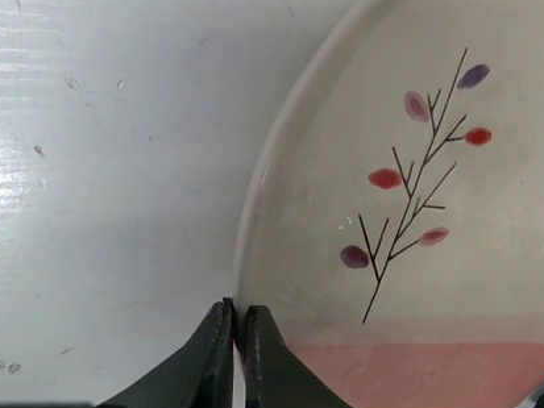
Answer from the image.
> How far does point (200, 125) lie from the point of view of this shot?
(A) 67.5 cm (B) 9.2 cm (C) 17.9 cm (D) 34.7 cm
(C)
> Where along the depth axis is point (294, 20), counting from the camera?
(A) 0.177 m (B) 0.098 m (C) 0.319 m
(A)
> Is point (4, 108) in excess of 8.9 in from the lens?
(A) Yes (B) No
(B)
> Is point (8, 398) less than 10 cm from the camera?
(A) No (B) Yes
(A)
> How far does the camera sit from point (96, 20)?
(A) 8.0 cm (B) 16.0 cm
(B)
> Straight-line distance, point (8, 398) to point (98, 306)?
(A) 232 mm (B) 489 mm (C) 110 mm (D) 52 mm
(D)
